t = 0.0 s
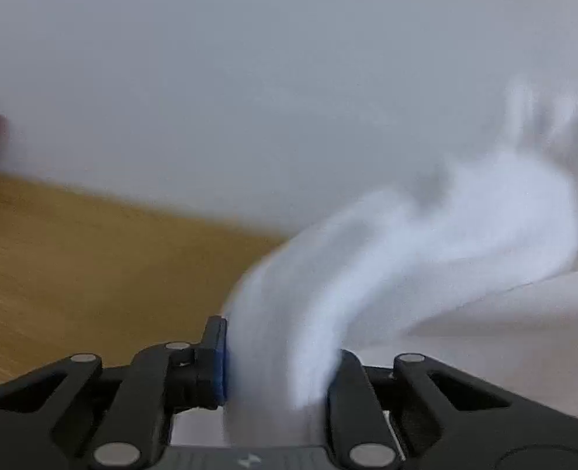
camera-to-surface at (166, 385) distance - 3 in
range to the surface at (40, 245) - 15 in
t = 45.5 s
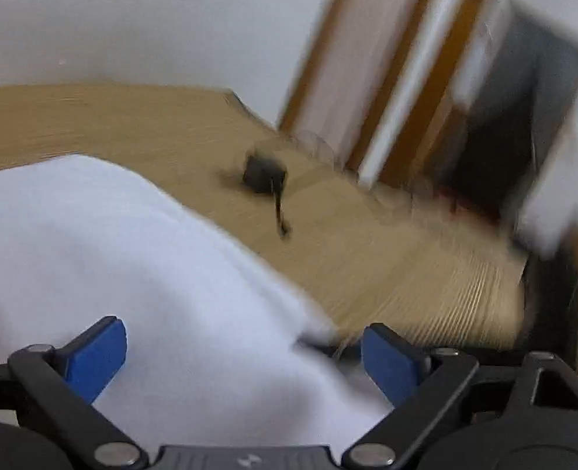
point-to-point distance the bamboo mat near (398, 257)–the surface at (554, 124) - 112 in
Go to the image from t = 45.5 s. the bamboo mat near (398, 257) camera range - 23 in
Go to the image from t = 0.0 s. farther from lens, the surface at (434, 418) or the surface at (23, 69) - The surface at (23, 69)
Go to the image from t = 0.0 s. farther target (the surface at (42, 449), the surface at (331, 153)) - The surface at (331, 153)
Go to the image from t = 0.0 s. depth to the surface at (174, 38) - 15 in
